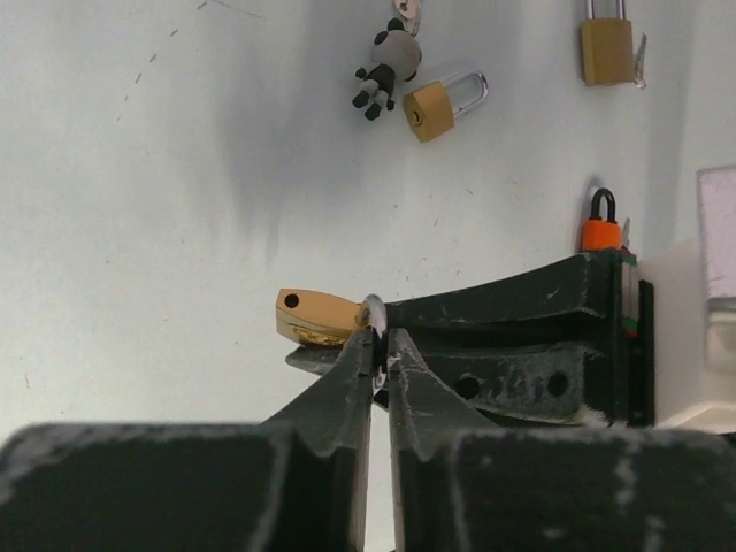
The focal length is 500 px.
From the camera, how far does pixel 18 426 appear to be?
20.1 cm

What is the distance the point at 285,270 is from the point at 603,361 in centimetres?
16.4

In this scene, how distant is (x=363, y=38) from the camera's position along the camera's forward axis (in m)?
0.276

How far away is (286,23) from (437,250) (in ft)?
0.519

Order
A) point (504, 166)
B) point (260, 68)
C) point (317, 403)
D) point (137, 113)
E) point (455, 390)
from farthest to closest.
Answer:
1. point (504, 166)
2. point (260, 68)
3. point (137, 113)
4. point (455, 390)
5. point (317, 403)

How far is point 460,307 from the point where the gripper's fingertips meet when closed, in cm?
4.7

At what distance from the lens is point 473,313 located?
179mm

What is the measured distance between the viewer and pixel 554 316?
15.7 centimetres

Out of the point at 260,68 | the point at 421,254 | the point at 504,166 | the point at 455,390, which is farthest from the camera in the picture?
the point at 504,166

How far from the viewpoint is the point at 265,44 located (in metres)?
0.243

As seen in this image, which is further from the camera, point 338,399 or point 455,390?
point 455,390

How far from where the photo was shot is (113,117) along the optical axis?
209 millimetres

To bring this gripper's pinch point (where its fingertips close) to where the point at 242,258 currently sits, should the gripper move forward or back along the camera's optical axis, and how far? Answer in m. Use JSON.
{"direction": "forward", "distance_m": 0.098}

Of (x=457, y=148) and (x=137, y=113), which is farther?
(x=457, y=148)

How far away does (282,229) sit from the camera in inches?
10.18

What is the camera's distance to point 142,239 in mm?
220

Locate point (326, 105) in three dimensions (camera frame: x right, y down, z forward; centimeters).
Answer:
(-2.2, -9.1, 26.6)

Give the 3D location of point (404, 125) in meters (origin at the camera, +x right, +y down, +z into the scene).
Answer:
(0.022, -0.090, 0.297)

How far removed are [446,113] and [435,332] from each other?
0.166 meters

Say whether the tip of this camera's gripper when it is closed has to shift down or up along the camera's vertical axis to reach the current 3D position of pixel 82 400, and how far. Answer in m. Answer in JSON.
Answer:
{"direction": "down", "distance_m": 0.034}

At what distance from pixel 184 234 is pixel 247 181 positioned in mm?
40

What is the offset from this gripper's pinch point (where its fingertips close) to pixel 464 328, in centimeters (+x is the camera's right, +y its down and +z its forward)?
(3.1, 0.0, 3.2)

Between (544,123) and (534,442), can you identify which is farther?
(544,123)

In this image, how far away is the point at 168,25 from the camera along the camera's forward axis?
0.218 meters

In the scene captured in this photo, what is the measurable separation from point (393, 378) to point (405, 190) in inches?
8.44

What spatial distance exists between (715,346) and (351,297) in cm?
19.9

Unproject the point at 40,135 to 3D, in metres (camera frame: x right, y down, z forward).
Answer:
(-0.127, -0.055, 0.196)
